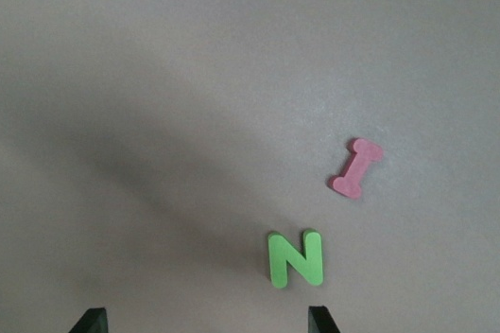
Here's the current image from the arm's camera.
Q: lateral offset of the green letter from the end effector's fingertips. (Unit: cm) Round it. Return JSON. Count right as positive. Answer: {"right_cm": 4}
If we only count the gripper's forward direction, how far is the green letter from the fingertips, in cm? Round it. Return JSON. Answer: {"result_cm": 4}
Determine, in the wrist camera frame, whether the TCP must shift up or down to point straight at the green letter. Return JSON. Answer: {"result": "up"}
